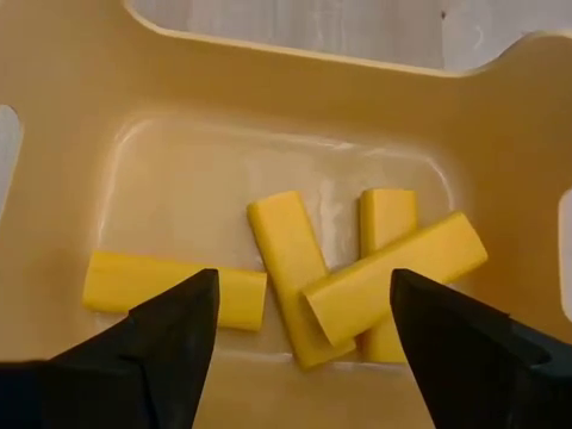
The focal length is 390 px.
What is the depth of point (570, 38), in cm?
12.1
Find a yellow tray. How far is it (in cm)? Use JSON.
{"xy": [184, 124], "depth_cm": 18.4}
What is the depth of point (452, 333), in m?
0.08
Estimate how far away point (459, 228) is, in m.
0.16
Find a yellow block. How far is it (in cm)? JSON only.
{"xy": [296, 266], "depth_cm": 16.1}
